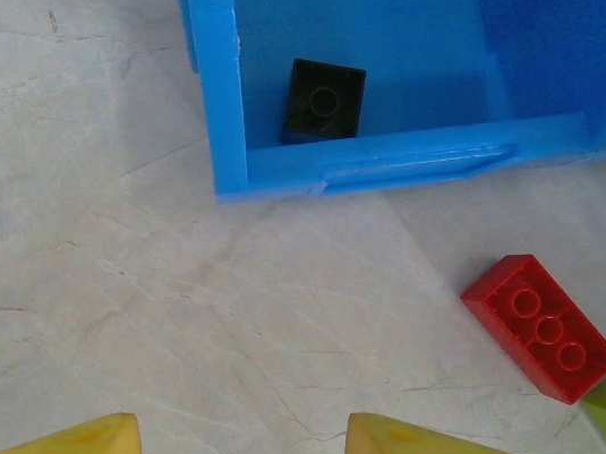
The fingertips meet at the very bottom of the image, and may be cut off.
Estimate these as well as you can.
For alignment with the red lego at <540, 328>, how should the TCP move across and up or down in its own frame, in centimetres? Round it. 14 cm to the right and 4 cm down.
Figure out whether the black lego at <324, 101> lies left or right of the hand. Right.
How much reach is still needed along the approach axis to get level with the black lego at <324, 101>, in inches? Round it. About 5 in.
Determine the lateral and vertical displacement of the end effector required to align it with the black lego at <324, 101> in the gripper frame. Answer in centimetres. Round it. 4 cm to the right and 5 cm up.
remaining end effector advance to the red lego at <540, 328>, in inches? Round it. About 4 in.
